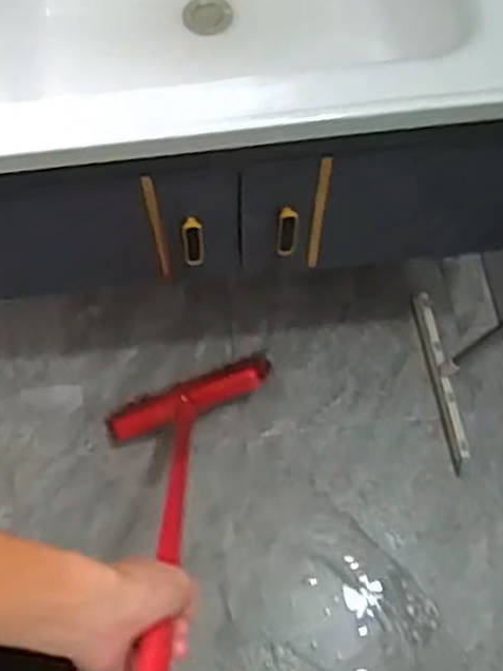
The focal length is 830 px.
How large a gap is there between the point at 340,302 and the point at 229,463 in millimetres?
346

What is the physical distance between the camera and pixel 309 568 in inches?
55.68

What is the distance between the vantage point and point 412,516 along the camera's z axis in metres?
1.432

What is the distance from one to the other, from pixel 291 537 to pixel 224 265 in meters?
0.585

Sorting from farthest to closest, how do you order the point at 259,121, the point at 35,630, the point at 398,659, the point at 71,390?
the point at 71,390, the point at 398,659, the point at 259,121, the point at 35,630

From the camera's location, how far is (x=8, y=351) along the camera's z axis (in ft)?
4.949

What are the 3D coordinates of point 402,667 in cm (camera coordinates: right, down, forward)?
(22.0, 48.8, 135.7)

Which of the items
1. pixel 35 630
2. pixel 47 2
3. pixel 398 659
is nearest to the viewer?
pixel 35 630

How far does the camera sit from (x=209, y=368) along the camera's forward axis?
148.7 centimetres

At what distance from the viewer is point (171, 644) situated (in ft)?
1.892

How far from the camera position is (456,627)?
4.494 ft

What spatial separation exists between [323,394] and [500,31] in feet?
2.670

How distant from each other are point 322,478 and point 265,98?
843 mm

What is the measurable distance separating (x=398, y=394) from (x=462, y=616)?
35.1 centimetres

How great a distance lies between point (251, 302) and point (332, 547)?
431mm

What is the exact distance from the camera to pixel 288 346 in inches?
59.59

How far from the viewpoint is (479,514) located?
4.664ft

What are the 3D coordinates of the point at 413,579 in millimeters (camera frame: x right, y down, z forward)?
(249, 373, 1396)

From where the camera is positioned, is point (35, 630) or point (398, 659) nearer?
point (35, 630)

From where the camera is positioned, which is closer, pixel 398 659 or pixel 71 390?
pixel 398 659

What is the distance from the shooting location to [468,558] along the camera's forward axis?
1400 mm

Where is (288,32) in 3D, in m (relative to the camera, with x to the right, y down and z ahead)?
(0.045, -0.362, 0.961)

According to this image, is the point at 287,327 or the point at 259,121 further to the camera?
the point at 287,327
